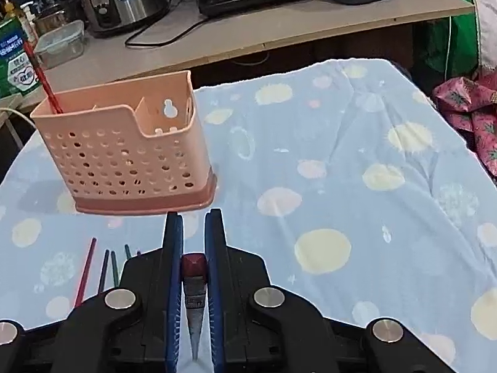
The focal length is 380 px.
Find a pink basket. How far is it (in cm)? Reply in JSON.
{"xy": [125, 145], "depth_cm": 39.7}
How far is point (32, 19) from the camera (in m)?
1.215
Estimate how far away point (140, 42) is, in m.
0.928
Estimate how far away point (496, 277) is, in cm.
23.8
